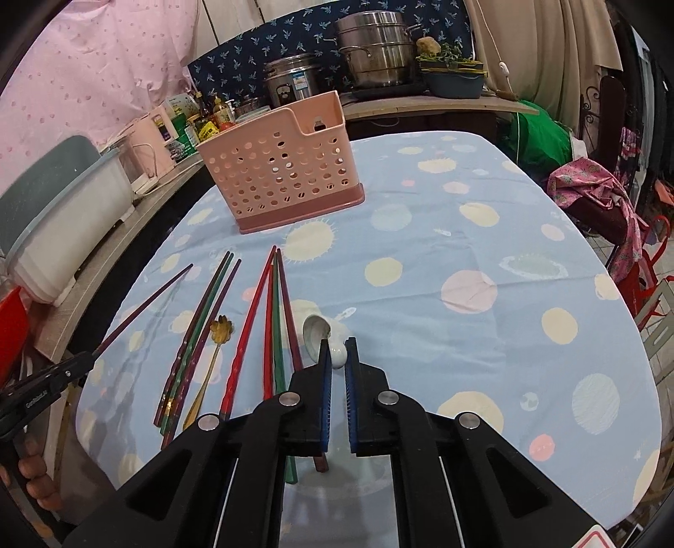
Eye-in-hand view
> Is the surface at (378,288) farther from the camera than the surface at (346,482), or is it the other way around?
surface at (378,288)
> Tell me the distance from the camera to the surface at (399,258). Measure in mm. Number only.
241
> What's the z-distance of the surface at (349,487) from the camera? Measure in mm. Number only.
123
> Looking at this photo, what's the depth of the surface at (261,359)? Measure in mm. Number only.
205
> Give the depth of the surface at (467,139) relative to the camera. Measure in mm. Number only.
429
> Estimate how far from the lens the surface at (451,272) is. Measure in mm. Number only.
213
